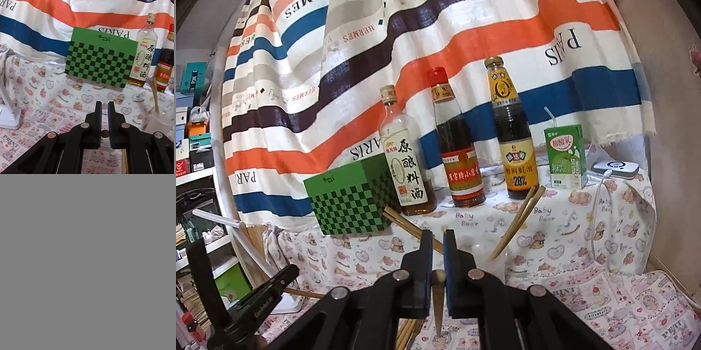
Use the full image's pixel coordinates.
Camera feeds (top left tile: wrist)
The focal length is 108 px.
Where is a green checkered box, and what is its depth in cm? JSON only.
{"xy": [100, 59], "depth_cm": 27.2}
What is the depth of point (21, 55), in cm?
29.0
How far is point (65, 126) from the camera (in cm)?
27.4
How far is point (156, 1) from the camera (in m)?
0.31
